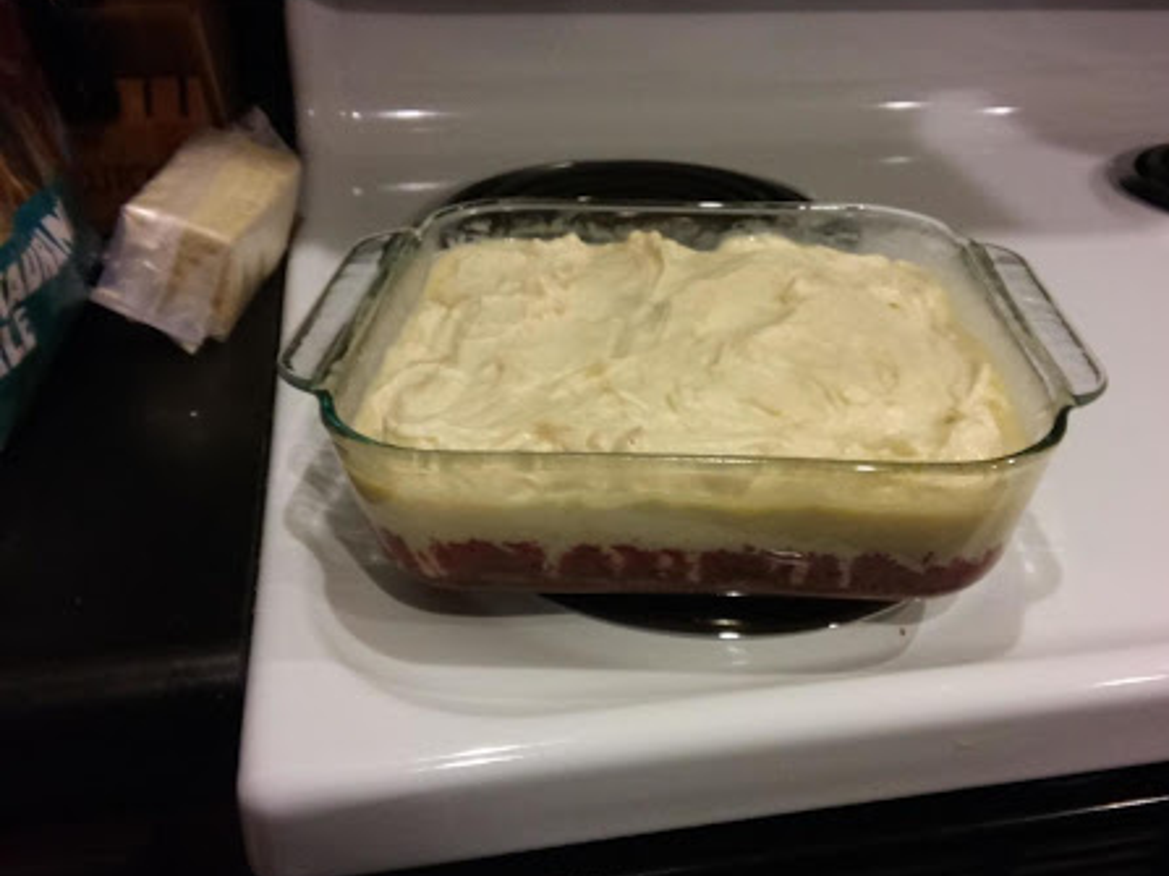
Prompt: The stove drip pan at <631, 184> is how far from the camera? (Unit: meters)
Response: 0.836

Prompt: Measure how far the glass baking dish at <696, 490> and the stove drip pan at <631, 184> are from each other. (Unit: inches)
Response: 14.3

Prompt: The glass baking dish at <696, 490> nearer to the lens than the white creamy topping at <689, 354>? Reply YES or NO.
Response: YES

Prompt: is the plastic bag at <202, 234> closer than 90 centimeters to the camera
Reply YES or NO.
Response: YES

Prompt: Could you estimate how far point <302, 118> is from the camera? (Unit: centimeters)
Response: 87.3

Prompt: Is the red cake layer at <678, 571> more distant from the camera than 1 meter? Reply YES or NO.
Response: NO

